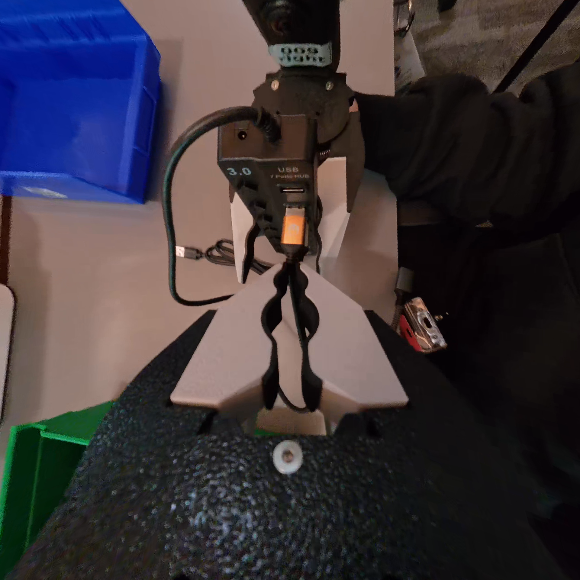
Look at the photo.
1. Quick sanity check: the blue bin @ (72, 119) more than 20 centimetres out from the camera? Return a boolean.
true
2. Could you estimate how far point (539, 518) is from the camera? Use centimeters.
26.9 centimetres
3. At what distance from the camera does the dark sleeve @ (464, 150) appear? Use centimeters.
24.3 centimetres
4. Is the black USB hub @ (266, 162) nearer to the point the photo was taken from than the orange USB plug @ (294, 231)? Return a boolean.
true
5. Is point (346, 504) nearer the camera than point (17, 424), or is it the reverse?
point (346, 504)
